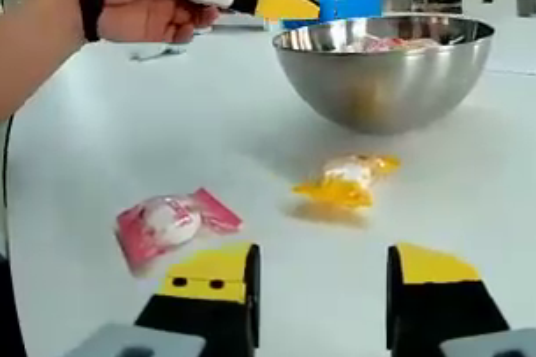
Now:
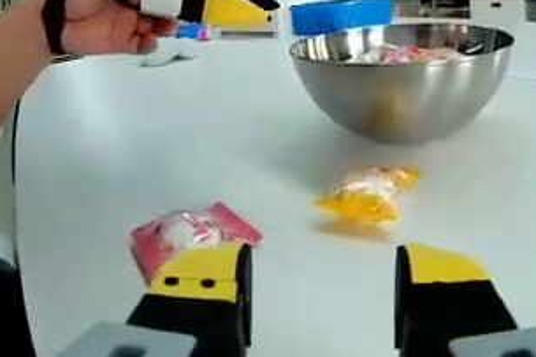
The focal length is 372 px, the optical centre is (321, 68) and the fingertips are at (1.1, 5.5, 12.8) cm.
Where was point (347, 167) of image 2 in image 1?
[327, 155]
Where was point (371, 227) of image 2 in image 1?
[347, 213]
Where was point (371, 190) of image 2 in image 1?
[348, 177]
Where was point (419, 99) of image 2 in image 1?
[398, 88]
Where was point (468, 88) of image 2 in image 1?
[447, 78]
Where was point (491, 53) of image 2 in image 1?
[470, 43]
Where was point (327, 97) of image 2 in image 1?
[309, 87]
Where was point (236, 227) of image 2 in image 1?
[216, 212]
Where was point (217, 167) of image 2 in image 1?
[201, 155]
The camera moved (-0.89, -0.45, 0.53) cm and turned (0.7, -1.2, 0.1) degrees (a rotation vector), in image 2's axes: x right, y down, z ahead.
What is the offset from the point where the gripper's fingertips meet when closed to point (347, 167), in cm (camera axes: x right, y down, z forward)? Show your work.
Match in image 1: (327, 155)
Lens distortion: small
Corrected for the turn = (327, 155) rotated by (-0.7, 1.2, -0.1) degrees = (335, 160)
Disparity in x = 335 - 347 = -12 px
Pixels from centre = 335 - 321 = 14 px
Depth = (focal length * move right - pixels from centre * move ahead) / disparity = (372 * (-0.89) - 14 * 0.53) / (-12) = (-331.08 - 7.42) / (-12) = -338.5 / (-12) = 28.2 cm
Right of the camera ≈ 2.0 cm
Down from the camera ≈ 7.7 cm
Offset = (right, down, depth) - fingertips = (2.0, 7.7, 28.2) - (1.1, 5.5, 12.8) = (0.9, 2.2, 15.4) cm
If I closed now, would that point be between the fingertips? no
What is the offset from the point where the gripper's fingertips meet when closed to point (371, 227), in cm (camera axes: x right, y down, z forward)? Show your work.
Match in image 1: (347, 213)
Lens distortion: too large to triangulate
Depth ≈ 21.2 cm
Right of the camera ≈ 3.1 cm
Down from the camera ≈ 9.8 cm
Offset = (right, down, depth) - fingertips = (3.1, 9.8, 21.2) - (1.1, 5.5, 12.8) = (2.0, 4.3, 8.4) cm
If I closed now, would that point be between the fingertips? no
